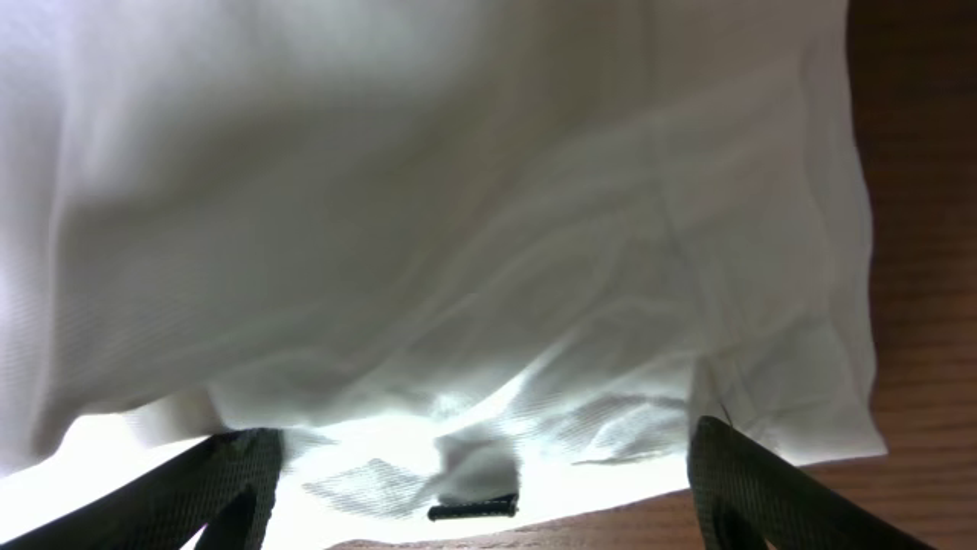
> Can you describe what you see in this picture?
A wrinkled whitish fabric lies on a brown wood-grain surface, brightly lit near the bottom, with two dark gripper fingers at the lower edge and a small dark strip between them.
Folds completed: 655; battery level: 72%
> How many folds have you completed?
I have completed 655 folds.
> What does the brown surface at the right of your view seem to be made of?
It seems to be made of wood, or something with a wood-grain look.
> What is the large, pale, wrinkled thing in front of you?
It is a piece of cloth, possibly a garment.
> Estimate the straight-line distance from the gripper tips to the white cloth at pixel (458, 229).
Around 43 mm, I'd say.
